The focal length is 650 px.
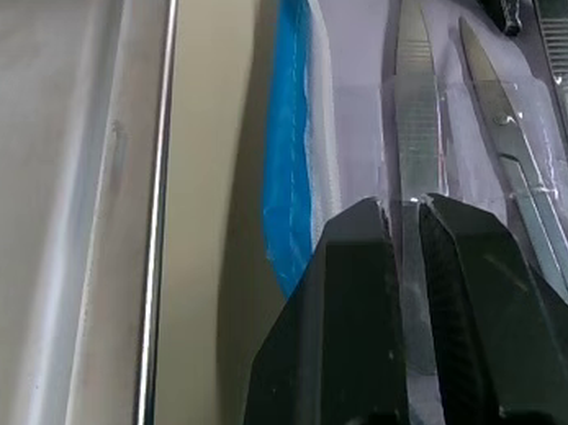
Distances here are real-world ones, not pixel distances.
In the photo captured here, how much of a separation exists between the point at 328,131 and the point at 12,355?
0.07 metres

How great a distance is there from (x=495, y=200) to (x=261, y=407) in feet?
0.25

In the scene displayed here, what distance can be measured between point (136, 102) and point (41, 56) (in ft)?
0.22

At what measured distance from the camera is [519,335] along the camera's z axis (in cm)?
6.3

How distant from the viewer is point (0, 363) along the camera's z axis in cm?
13.1

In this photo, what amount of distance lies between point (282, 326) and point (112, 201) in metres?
0.05

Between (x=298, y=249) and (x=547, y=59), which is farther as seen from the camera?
(x=547, y=59)

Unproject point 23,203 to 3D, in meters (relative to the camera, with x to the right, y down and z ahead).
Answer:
(-0.058, -0.002, 0.150)

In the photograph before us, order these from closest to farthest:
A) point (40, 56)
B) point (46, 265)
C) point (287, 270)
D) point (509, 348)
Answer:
point (509, 348) → point (287, 270) → point (46, 265) → point (40, 56)

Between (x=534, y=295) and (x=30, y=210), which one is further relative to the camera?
(x=30, y=210)

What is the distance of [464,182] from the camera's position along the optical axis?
0.13 m

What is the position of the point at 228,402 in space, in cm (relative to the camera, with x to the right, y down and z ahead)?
(-1.0, 3.4, 12.0)

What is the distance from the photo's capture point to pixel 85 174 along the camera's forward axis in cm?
15.1

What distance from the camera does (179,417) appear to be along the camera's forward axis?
0.12 m

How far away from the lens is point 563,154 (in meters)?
0.13

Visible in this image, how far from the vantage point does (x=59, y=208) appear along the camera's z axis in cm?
14.9

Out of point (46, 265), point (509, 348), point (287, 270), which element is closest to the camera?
point (509, 348)

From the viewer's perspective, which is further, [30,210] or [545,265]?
[30,210]

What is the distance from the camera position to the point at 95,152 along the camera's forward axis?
0.15 metres

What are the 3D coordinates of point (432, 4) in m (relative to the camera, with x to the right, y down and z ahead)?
(0.038, -0.053, 0.157)

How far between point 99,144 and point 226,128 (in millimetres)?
30

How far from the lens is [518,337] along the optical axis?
6.3cm

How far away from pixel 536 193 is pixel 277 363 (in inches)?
3.06
